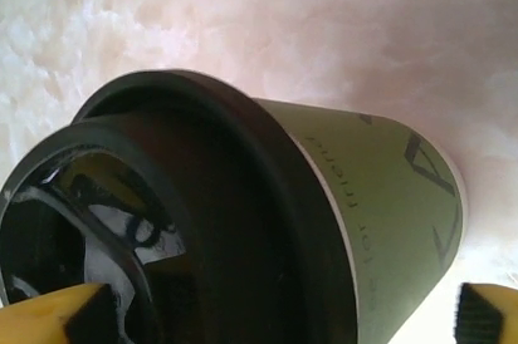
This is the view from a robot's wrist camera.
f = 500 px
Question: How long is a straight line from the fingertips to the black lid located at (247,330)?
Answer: 21 millimetres.

